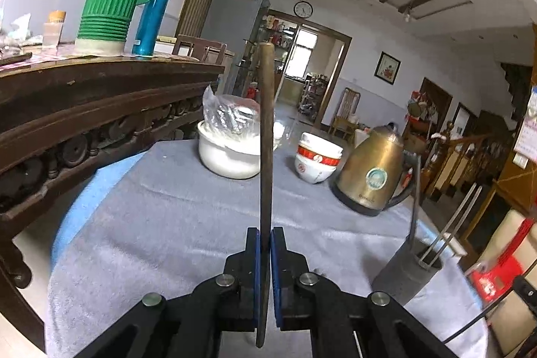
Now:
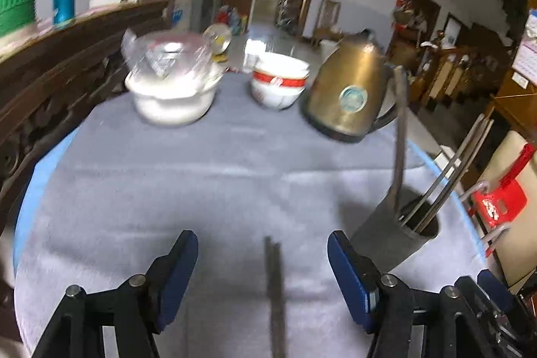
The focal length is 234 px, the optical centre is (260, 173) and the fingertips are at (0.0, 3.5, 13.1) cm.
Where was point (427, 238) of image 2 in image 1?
[436, 270]
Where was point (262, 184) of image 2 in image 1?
[306, 234]
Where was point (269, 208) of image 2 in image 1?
[313, 252]
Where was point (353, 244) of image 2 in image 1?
[374, 285]
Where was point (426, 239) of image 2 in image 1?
[435, 272]
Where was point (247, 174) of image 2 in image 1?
[295, 226]
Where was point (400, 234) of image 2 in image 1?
[416, 266]
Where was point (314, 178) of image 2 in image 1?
[343, 236]
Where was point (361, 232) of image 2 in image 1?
[378, 278]
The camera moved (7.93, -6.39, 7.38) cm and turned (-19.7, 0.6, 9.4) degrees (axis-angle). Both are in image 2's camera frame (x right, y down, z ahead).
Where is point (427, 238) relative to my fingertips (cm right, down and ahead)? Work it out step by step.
Match in image 1: (436, 270)
Lens distortion: too large to triangulate
Depth ≈ 19.3 cm
Right of the camera ≈ 17.5 cm
Down from the camera ≈ 6.8 cm
Offset = (right, down, depth) − fingertips = (17.5, 6.8, 19.3) − (0.0, 3.5, 13.1) = (17.5, 3.3, 6.2) cm
Between the fingers? no
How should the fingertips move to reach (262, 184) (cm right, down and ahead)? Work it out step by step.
Match in image 1: (306, 234)
Lens distortion: small
Corrected for the turn = (306, 234) rotated by (19.7, -0.6, -9.4) degrees = (305, 145)
Shift in x = 305 − 262 = 43 px
Pixels from centre = 305 − 260 = 45 px
Depth = (focal length × move right − pixels from centre × move ahead) / shift = (234 × 7.93 − 45 × 7.38) / 43 = (1855.62 − 332.1) / 43 = 1523.52 / 43 = 35.4 cm
Right of the camera ≈ 0.2 cm
Down from the camera ≈ 1.5 cm
Offset = (right, down, depth) − fingertips = (0.2, 1.5, 35.4) − (0.0, 3.5, 13.1) = (0.2, -2.0, 22.3) cm
Between the fingers? no
